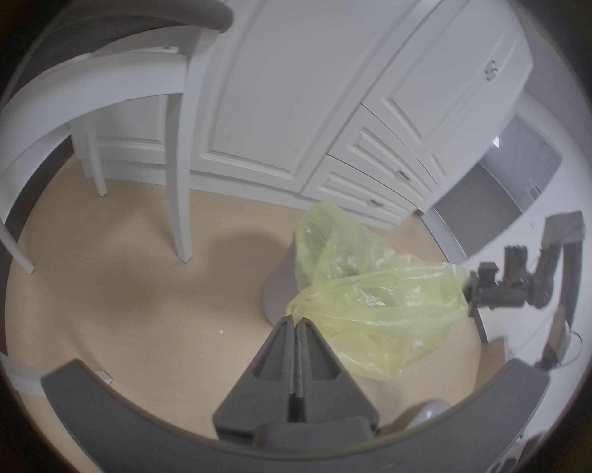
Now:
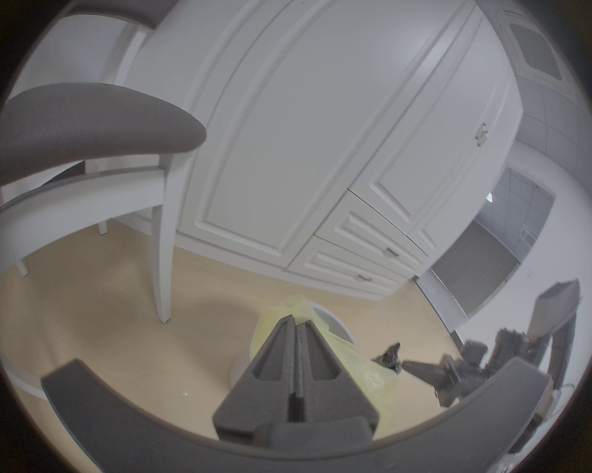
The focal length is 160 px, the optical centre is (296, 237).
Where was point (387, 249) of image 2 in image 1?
[399, 171]
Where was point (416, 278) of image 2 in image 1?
[421, 214]
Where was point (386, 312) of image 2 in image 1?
[395, 241]
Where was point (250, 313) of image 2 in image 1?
[270, 241]
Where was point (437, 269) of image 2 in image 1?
[440, 208]
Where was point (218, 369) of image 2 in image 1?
[248, 299]
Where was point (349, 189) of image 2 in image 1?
[361, 103]
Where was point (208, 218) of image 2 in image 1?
[214, 147]
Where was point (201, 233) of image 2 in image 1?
[207, 166]
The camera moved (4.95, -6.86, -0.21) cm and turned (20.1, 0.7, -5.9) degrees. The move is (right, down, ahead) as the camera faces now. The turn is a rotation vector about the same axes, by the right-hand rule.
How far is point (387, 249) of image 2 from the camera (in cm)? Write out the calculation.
Match in image 1: (399, 171)
Lens distortion: too large to triangulate
Depth by eye: about 63.5 cm
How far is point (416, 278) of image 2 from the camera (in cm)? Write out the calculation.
Match in image 1: (421, 214)
Lens distortion: too large to triangulate
Depth by eye: about 203.5 cm
